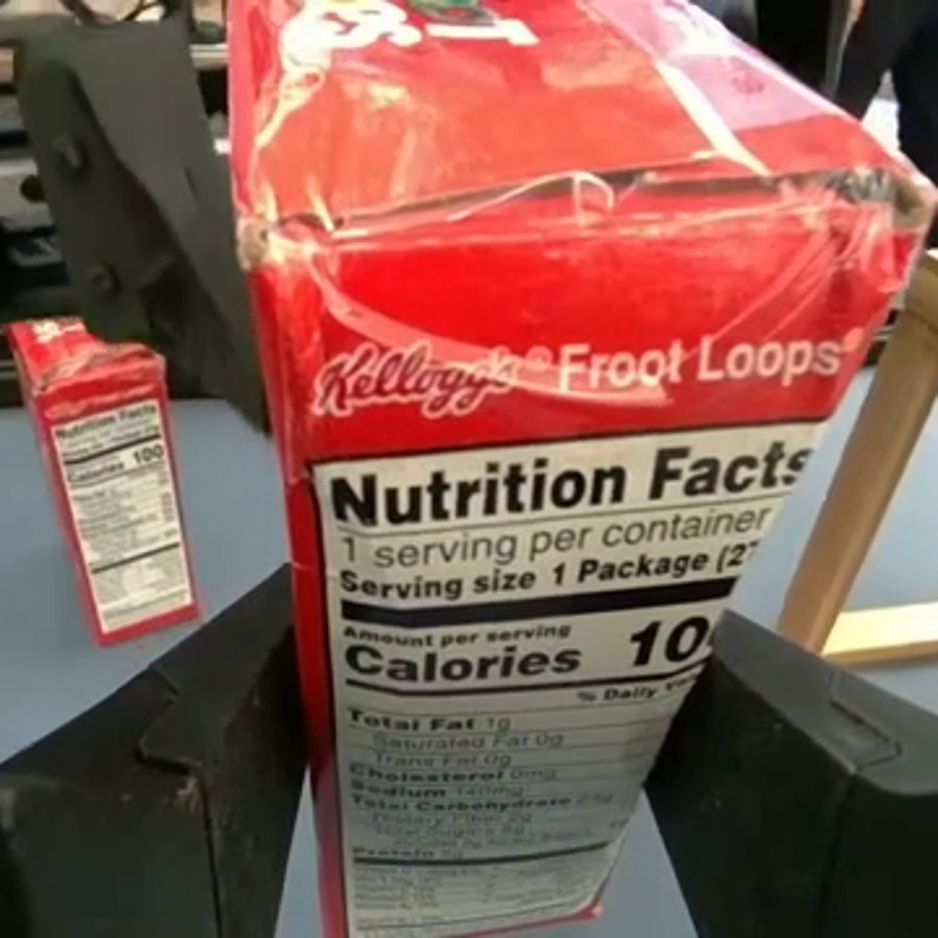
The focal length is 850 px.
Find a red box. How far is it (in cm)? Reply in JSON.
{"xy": [92, 381], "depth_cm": 26.8}
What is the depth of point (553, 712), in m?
0.08
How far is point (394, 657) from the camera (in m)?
0.07
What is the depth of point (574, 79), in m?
0.06
